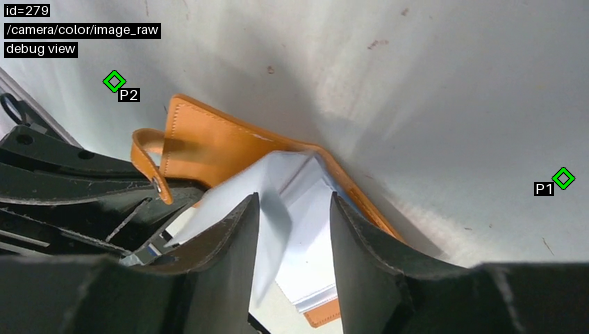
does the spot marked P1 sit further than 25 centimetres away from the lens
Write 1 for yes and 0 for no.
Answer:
0
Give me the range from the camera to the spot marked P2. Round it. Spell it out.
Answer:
Twenty-six centimetres.
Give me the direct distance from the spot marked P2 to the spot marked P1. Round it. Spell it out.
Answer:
Thirty-one centimetres.
